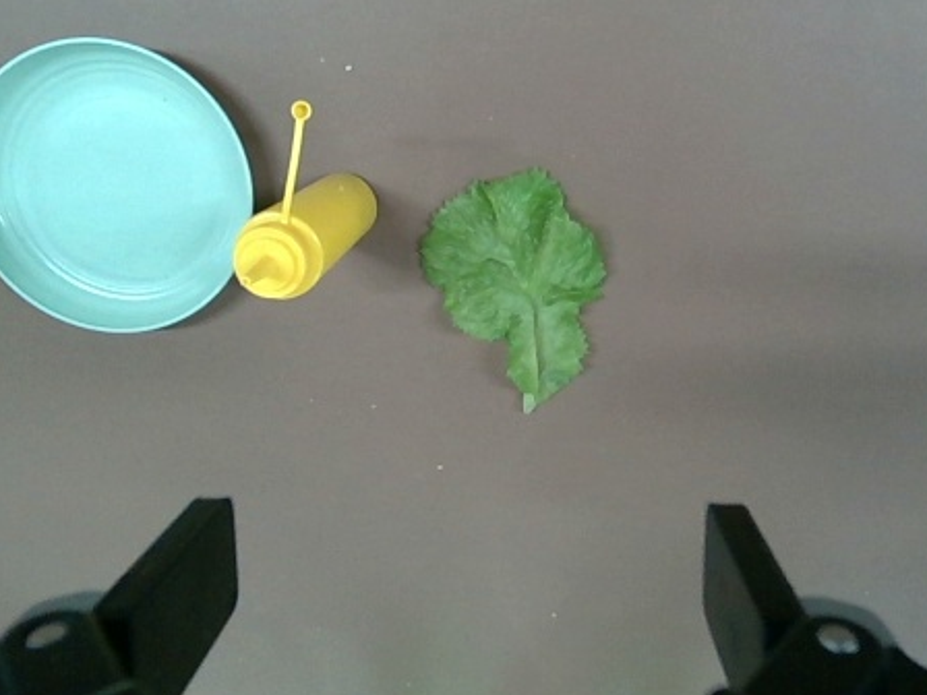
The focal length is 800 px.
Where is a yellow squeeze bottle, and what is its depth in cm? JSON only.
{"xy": [305, 234], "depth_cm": 41.5}
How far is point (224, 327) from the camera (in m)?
0.57
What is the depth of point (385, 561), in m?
0.61
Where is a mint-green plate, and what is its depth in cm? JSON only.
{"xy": [102, 187], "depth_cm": 54.9}
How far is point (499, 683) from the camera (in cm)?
63.3
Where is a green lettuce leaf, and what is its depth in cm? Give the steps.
Position in the image: (522, 265)
Opposite edges: (464, 193), (583, 363)
Apparent size = √((583 - 464)² + (363 - 193)²) = 208 px
Actual size ≈ 14.6 cm
Depth = focal length × actual size / apparent size = 800 × 14.6 / 208 = 56.2 cm
